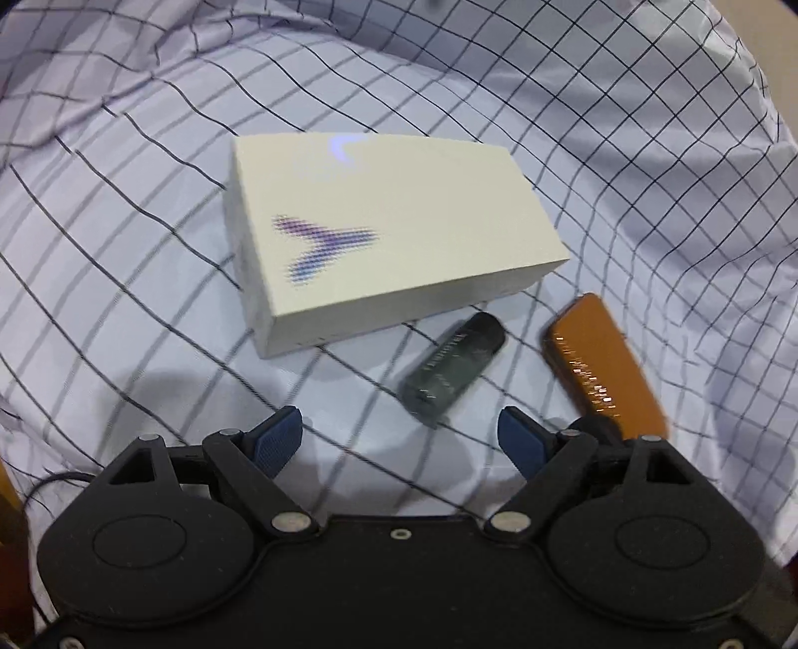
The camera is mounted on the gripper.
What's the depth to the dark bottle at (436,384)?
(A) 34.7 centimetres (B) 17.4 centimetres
B

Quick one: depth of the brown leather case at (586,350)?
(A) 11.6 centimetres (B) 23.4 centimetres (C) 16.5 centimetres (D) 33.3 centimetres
B

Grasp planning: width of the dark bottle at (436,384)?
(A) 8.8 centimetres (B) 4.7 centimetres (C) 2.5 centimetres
C

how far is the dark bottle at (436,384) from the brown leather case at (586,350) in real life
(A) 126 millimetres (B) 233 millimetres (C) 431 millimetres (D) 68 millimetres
A

